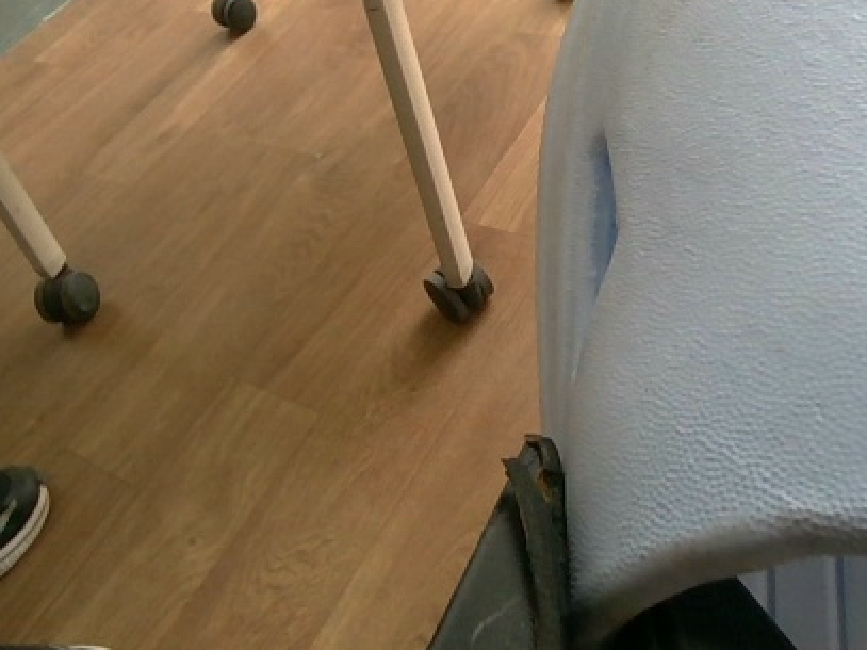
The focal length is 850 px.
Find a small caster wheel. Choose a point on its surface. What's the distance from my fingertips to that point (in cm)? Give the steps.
Where the fingertips would meet: at (566, 465), depth ≈ 10.2 cm
Small caster wheel: at (459, 305), depth ≈ 69.9 cm
Forward = object depth - fingertip depth = 69.9 - 10.2 = 59.7 cm
Right of the fingertips ≈ -3.6 cm
Down from the fingertips ≈ -0.5 cm
Total distance = √(forward² + right² + down²) = √(59.7² + (-3.6)² + (-0.5)²) = 59.8 cm
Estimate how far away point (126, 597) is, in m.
0.638
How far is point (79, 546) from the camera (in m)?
0.679
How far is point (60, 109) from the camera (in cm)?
115.1
